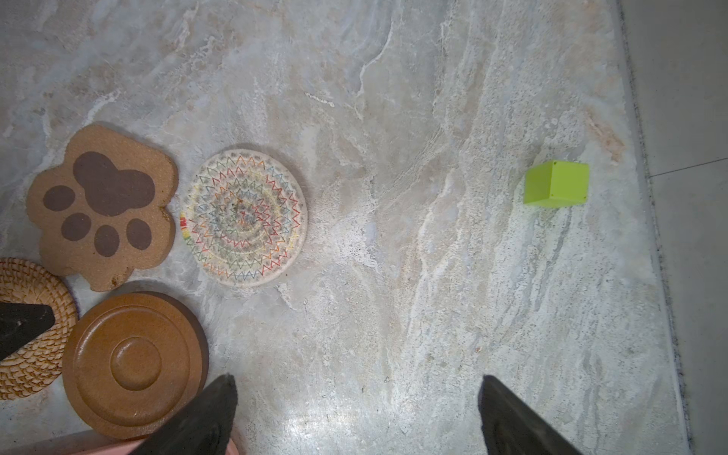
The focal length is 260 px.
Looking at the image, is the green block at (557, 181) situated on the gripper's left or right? right
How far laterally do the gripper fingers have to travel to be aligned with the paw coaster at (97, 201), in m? left by 0.218
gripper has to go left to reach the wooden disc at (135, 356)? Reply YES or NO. YES
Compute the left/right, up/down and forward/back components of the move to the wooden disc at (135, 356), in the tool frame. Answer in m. left by 0.185, down by 0.089, forward by 0.088
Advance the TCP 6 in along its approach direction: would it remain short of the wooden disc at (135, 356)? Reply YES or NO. NO
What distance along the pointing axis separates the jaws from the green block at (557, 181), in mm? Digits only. 140
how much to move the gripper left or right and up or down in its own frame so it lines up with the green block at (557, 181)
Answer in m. right by 0.161, up by 0.037
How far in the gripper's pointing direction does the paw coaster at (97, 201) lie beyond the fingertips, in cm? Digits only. 14.3
